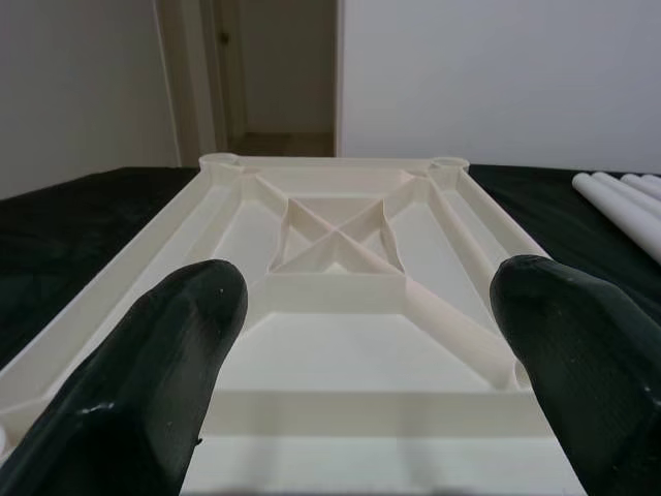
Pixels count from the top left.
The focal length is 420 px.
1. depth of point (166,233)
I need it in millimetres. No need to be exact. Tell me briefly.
Looks like 341 millimetres.
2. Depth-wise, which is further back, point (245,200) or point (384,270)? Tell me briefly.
The more distant is point (245,200).
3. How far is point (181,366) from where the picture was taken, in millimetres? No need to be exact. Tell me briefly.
66 millimetres from the camera.
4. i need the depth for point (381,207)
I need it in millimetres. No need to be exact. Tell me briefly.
Looks like 384 millimetres.
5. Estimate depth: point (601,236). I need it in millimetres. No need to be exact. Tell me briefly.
445 millimetres.
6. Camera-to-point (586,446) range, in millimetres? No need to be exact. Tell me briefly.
The camera is 70 millimetres from point (586,446).
